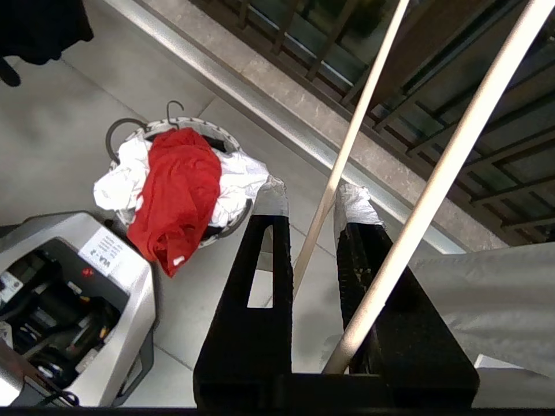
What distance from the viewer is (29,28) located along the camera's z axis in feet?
2.47

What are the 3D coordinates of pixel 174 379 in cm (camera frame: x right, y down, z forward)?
(-35.6, 59.6, 130.6)

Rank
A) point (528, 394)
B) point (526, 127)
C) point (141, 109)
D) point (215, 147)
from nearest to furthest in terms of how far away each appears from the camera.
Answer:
point (528, 394) < point (526, 127) < point (215, 147) < point (141, 109)

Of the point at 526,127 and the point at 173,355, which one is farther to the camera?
the point at 173,355

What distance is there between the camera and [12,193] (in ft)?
4.27

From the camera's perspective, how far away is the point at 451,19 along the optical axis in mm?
747

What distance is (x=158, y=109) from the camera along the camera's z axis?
4.668 feet

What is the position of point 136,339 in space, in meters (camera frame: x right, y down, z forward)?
(-0.390, 0.364, 1.044)

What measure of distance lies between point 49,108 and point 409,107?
1229mm

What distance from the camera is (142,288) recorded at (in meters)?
1.09

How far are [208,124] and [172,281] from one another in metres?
0.59

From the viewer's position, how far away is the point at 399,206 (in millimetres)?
1396

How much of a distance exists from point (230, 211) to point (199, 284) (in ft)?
1.46

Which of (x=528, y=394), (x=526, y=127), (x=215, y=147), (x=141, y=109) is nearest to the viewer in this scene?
(x=528, y=394)

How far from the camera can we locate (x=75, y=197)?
133.2 cm

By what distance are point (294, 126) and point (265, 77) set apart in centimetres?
20.8

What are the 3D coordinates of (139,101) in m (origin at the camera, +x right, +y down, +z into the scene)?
(-0.514, -0.396, 1.415)

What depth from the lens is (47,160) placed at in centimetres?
133.4

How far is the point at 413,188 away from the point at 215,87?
0.81 m

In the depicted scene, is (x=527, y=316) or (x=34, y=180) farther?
(x=34, y=180)

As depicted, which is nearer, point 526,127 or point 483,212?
point 526,127

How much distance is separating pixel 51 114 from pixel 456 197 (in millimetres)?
1437

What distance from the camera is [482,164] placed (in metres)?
1.05
